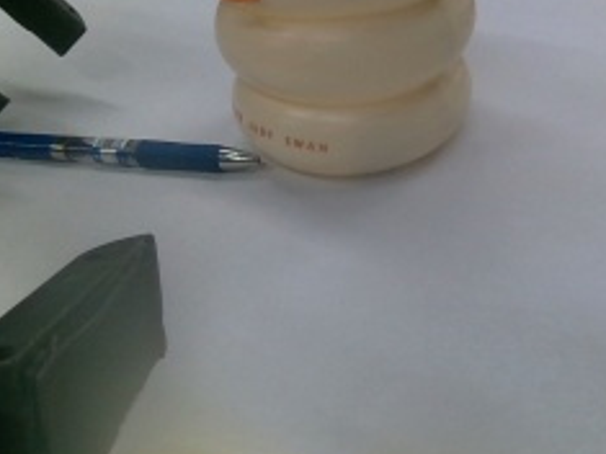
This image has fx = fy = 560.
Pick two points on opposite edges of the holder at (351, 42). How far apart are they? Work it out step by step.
True span ≈ 9.1 cm
Opposite edges: (217, 45), (465, 45)
Span in the image = 465 − 217 = 248 px
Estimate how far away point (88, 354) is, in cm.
6.7
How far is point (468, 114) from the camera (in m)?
0.257
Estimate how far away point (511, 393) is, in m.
0.149
